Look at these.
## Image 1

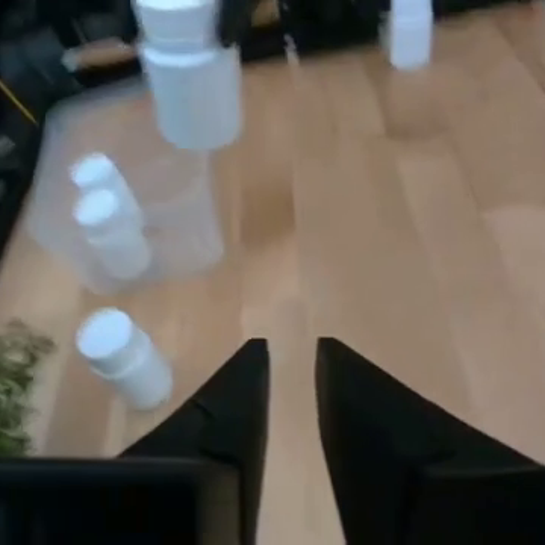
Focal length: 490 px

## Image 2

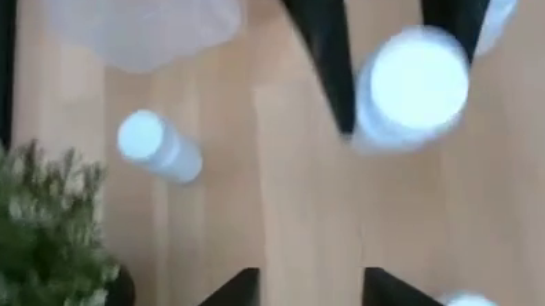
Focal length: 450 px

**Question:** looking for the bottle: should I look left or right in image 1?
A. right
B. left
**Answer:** B

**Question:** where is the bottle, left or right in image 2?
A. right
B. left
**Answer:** B

